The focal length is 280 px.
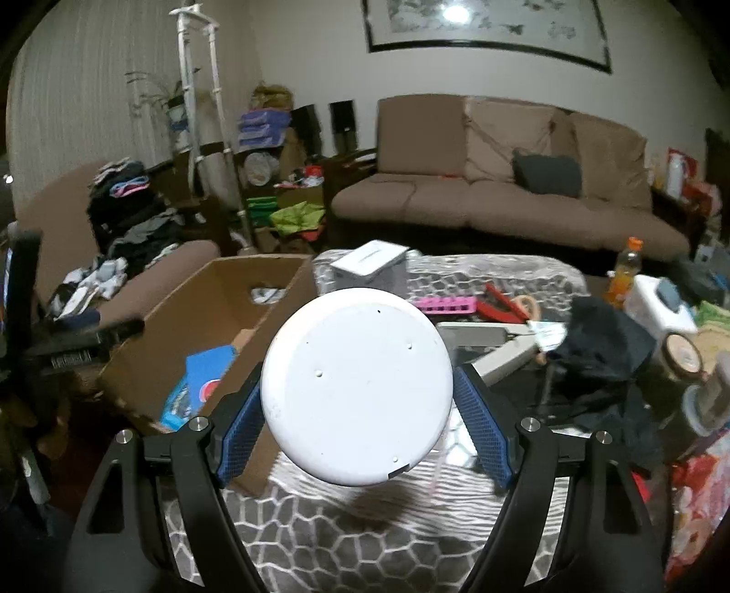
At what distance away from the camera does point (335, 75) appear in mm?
1546

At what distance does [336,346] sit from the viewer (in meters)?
0.09

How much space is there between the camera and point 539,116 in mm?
1078

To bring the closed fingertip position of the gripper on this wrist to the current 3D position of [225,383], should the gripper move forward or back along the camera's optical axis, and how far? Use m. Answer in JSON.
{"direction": "forward", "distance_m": 0.084}

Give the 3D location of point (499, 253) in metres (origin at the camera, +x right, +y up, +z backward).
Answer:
(0.577, 0.172, -1.084)

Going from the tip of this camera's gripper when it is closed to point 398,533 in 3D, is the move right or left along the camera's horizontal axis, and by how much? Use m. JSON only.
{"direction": "right", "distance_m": 0.034}

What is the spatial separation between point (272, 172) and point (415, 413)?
189.0 centimetres

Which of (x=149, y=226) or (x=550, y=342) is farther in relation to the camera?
(x=149, y=226)

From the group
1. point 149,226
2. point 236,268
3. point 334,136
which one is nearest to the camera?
point 236,268

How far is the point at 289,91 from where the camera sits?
5.439 ft

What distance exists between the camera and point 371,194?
1.21 metres

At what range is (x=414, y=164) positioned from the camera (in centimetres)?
150.8

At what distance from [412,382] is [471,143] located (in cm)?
157.7

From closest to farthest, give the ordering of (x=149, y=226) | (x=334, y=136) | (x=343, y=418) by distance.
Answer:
(x=343, y=418)
(x=149, y=226)
(x=334, y=136)

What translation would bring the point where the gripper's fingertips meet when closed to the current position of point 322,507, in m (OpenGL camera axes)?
(-0.044, -0.191, -0.106)

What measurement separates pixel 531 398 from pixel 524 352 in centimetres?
6.7

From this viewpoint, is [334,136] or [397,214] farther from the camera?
[334,136]

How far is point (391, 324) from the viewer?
3.88 inches

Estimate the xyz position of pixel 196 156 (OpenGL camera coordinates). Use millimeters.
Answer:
(-667, 552, -893)

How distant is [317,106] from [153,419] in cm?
210.5

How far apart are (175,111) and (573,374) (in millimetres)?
1626

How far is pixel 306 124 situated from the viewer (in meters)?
1.62

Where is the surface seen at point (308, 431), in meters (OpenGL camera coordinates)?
(-0.018, -0.046, -0.085)

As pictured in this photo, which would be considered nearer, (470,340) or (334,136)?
(470,340)

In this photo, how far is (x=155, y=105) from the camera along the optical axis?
2.995ft

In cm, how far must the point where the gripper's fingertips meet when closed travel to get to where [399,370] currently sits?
3.8

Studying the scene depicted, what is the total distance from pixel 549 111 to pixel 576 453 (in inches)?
68.99
